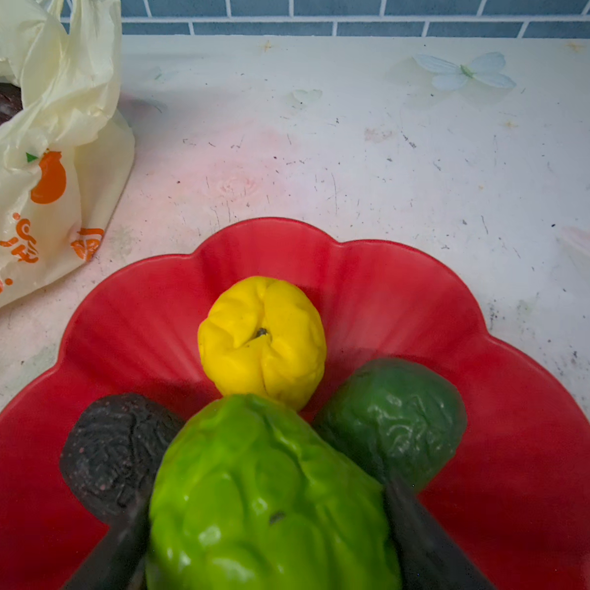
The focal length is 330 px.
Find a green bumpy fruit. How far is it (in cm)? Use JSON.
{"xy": [268, 513], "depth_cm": 6.9}
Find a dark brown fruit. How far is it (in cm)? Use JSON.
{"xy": [124, 431], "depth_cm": 14.2}
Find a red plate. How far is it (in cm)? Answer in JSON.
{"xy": [521, 500], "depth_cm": 13.6}
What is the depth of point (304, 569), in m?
0.064
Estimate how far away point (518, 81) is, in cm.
37.5
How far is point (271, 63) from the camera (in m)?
0.430
